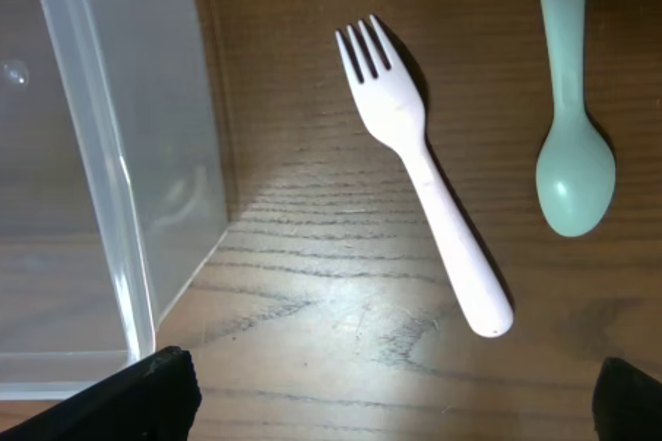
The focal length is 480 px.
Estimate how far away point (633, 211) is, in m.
0.214
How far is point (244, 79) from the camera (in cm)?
20.4
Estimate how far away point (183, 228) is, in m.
0.220
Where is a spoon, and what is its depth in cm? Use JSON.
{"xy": [576, 159], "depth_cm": 19.9}
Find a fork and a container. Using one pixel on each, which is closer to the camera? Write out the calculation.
Fork: at (390, 108), depth ≈ 19.4 cm
Container: at (76, 218), depth ≈ 22.8 cm
Comparison: 19.4 < 22.8
Answer: fork
